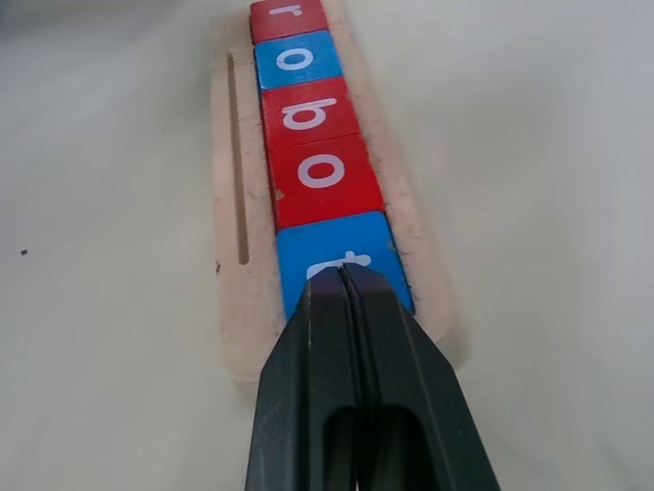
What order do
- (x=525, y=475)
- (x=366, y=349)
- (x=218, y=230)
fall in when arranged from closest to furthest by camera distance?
(x=366, y=349) → (x=525, y=475) → (x=218, y=230)

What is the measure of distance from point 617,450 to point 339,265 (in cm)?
7.8

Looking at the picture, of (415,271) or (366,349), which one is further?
(415,271)

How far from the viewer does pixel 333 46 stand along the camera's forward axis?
0.535 ft

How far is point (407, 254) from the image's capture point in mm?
116

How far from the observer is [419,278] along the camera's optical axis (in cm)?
11.3

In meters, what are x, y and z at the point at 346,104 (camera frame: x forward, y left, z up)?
(0.143, -0.009, 0.050)

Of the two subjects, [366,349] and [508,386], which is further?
[508,386]

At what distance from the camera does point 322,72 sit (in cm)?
15.4

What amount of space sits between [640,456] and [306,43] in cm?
17.1

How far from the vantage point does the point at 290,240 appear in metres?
0.11

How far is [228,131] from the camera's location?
0.500 feet

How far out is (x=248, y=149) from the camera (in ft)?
0.47

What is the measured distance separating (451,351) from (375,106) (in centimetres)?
9.6

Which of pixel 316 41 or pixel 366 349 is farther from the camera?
pixel 316 41

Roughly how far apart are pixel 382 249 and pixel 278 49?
0.11 meters

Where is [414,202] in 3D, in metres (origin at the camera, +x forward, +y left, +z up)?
(0.130, -0.030, 0.014)

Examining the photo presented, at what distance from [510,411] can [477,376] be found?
1.1 centimetres

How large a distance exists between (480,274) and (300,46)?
11.6 centimetres

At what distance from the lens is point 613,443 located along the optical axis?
0.09 metres

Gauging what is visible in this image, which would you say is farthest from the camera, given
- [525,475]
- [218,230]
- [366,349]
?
[218,230]

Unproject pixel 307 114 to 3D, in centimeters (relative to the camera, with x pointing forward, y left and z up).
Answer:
(14.2, 0.5, 4.7)

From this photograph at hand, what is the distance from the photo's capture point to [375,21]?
19.0cm
